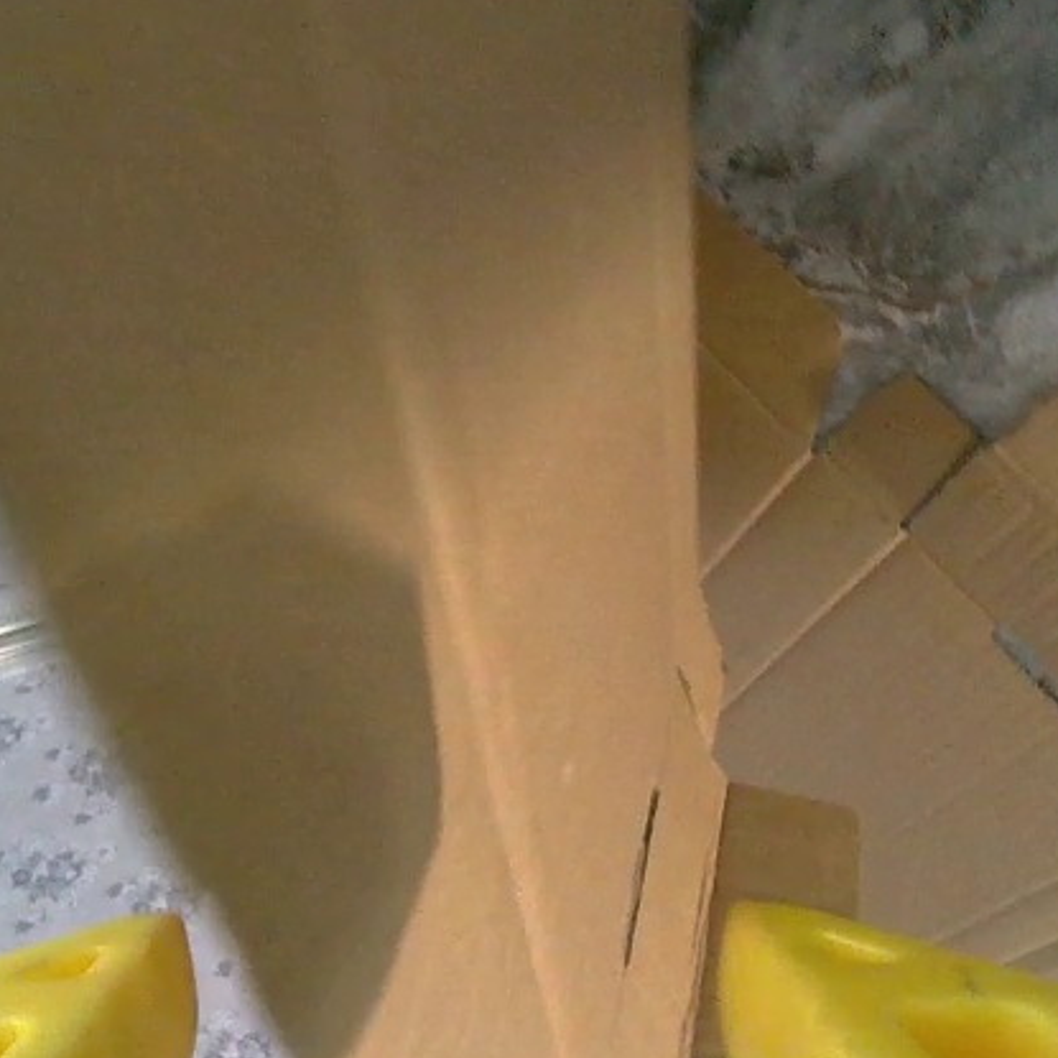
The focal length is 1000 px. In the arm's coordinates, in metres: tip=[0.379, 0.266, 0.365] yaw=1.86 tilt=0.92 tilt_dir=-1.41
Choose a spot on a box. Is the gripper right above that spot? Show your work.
Box: at (990, 646)
Where the gripper would land: right of the picture
Gap right in the picture ≈ -0.094 m
Gap up in the picture ≈ -0.090 m
Picture right, in the arm's axes = (cos(yaw), sin(yaw)) = (cos(1.86), sin(1.86)) = (-0.285, 0.958)
Picture up, in the arm's axes = (-sin(yaw), cos(yaw)) = (-0.958, -0.285)
Move = gap right × picture right + gap up × picture up = -0.094 × (-0.285, 0.958) + (-0.090) × (-0.958, -0.285) = (0.113, -0.064) m
Goal = tip + move = (0.379, 0.266) + (0.113, -0.064) = (0.492, 0.202) m
Length of the move = √(0.113² + (-0.064)²) = 0.130 m
Lined up (within 0.02 m)? 0.130 ≥ 0.02, so no
